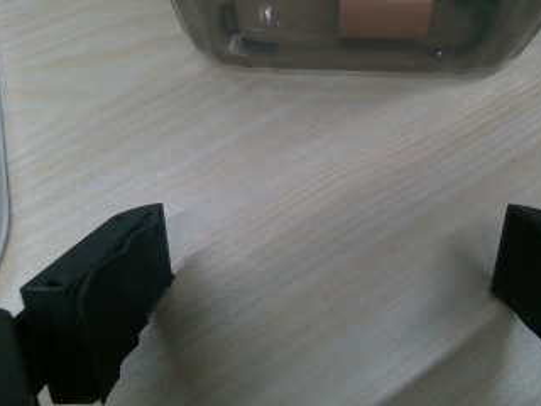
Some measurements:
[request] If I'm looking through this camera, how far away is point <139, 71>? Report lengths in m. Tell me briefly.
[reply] I'd estimate 0.142 m.
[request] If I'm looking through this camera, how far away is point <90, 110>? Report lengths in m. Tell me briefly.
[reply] I'd estimate 0.136 m.
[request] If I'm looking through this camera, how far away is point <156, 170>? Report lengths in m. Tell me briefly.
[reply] I'd estimate 0.122 m.
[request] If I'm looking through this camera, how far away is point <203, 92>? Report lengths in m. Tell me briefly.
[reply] I'd estimate 0.135 m.
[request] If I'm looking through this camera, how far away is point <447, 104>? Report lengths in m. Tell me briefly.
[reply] I'd estimate 0.124 m.
